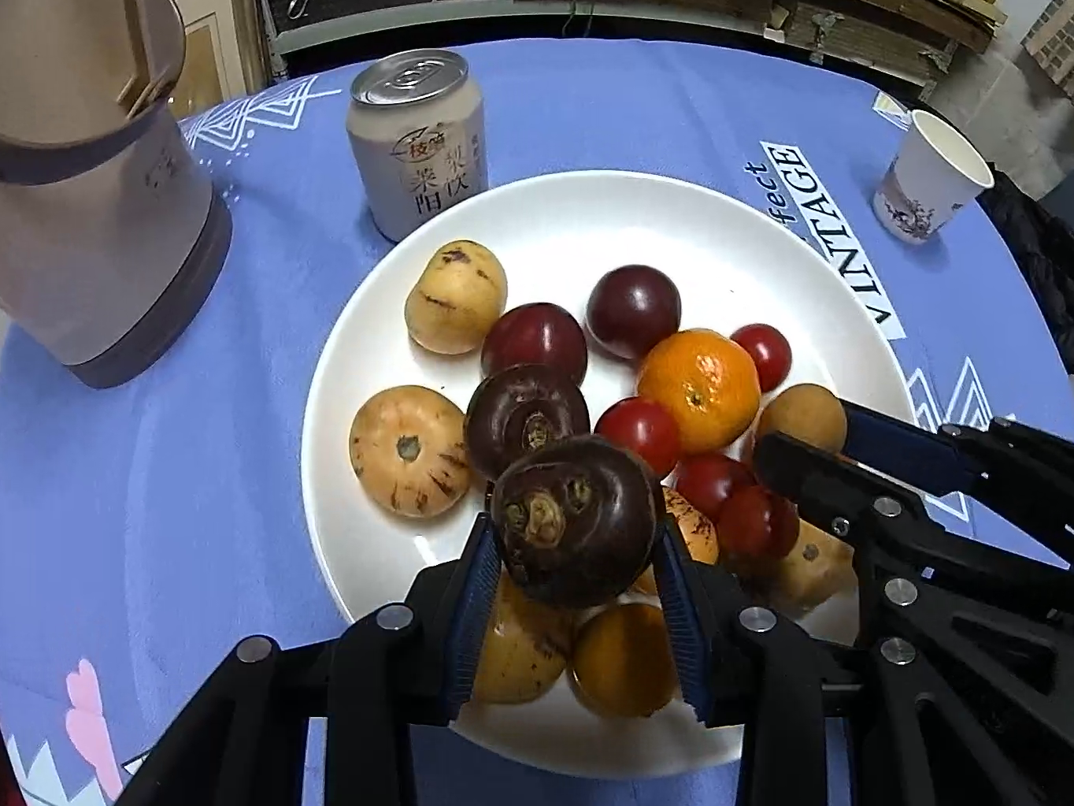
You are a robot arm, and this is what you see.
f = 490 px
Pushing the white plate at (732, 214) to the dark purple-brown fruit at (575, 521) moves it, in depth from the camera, closer
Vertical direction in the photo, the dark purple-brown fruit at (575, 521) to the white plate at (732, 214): up.
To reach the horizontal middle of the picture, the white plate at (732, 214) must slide left.
